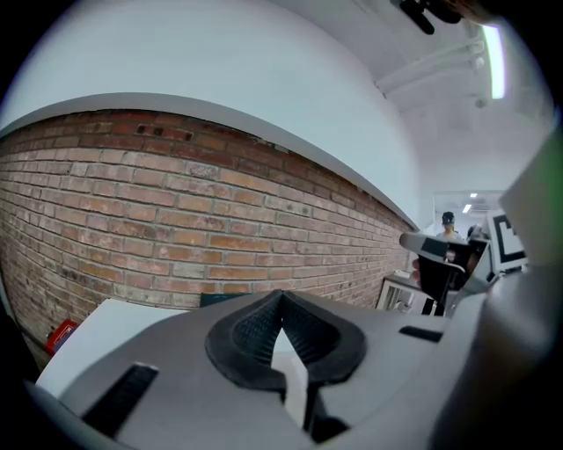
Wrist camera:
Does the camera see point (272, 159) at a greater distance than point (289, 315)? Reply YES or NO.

YES.

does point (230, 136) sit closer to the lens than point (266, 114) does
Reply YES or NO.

NO.

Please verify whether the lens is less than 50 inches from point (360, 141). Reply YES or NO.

YES.

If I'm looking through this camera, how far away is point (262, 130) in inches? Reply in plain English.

It's roughly 15.9 inches from the lens.

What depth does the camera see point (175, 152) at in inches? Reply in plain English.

That's 13.9 inches.

